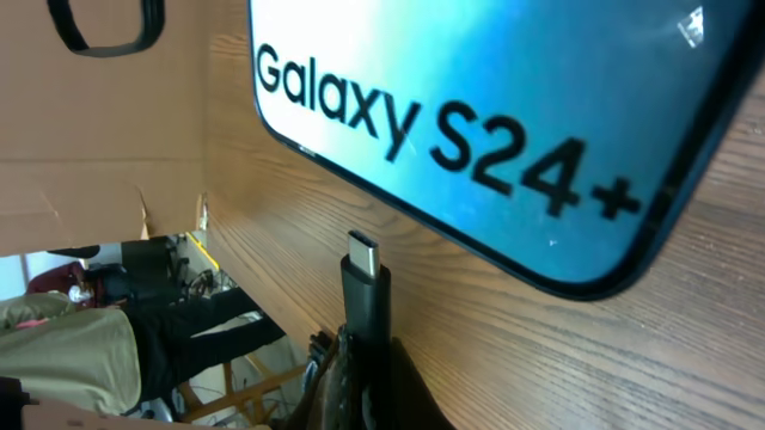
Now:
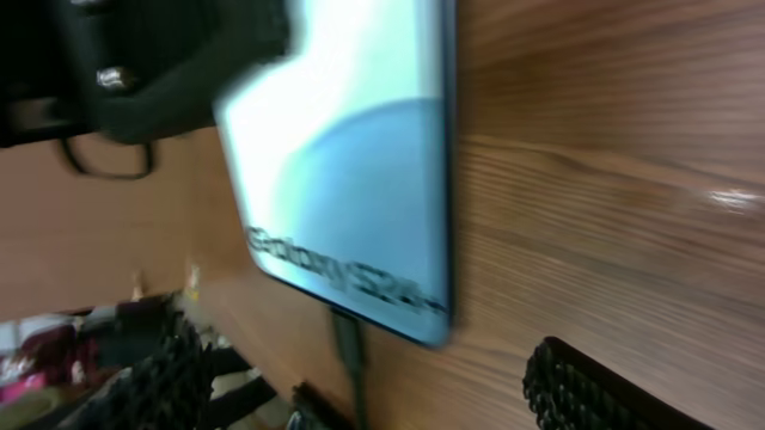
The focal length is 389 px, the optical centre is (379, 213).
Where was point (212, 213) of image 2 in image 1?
[224, 150]
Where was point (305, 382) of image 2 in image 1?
[323, 331]
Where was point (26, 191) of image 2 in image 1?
[24, 114]
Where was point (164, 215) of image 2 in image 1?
[173, 151]
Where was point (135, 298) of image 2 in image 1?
[144, 236]
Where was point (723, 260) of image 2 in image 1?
out of view
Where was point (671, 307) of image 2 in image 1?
out of view
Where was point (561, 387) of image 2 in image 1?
on the gripper
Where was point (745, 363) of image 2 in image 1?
out of view
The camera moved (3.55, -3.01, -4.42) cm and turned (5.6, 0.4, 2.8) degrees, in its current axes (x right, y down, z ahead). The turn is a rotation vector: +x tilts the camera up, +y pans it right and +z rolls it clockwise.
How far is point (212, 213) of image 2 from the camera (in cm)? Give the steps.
In image 1: (224, 150)
Lens distortion: small
With the camera's turn undone = (224, 150) rotated by (-5.6, -0.4, -2.8) degrees = (220, 196)
Disparity in y = 196 - 213 = -17 px
Pixels from centre = 196 - 213 = -17 px
Depth = (focal length * move down - pixels from centre * move ahead) / disparity = (389 * (-3.01) - (-17) * (-4.42)) / (-17) = (-1170.89 - 75.14) / (-17) = -1246.03 / (-17) = 73.3 cm
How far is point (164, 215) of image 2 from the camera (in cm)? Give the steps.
In image 1: (173, 151)
Lens distortion: small
With the camera's turn undone = (173, 151) rotated by (-5.6, -0.4, -2.8) degrees = (170, 199)
Disparity in y = 199 - 215 = -16 px
Pixels from centre = 199 - 213 = -14 px
Depth = (focal length * move down - pixels from centre * move ahead) / disparity = (389 * (-3.01) - (-14) * (-4.42)) / (-16) = (-1170.89 - 61.88) / (-16) = -1232.77 / (-16) = 77.0 cm
